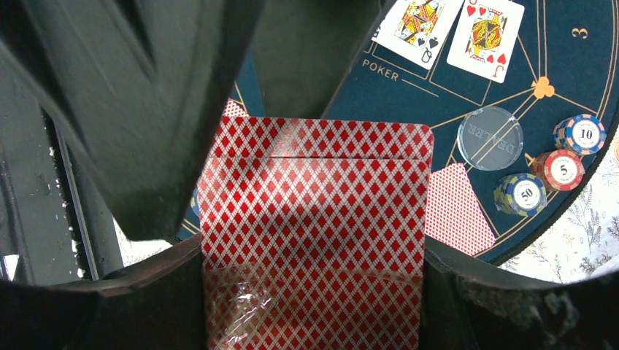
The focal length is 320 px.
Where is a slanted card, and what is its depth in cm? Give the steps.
Position in the image: (490, 17)
Edge pixels: (456, 27), (514, 45)
Apparent span = √((514 - 456)² + (45 - 27)²) = 61 px
Real span ≈ 6.4 cm
Depth = focal length · real span / apparent span = 320 · 6.4 / 61 = 33.6 cm
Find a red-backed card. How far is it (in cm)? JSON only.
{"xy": [456, 224], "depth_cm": 30.7}
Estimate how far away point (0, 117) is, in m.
0.29
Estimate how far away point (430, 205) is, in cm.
30.6
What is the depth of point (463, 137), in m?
0.31
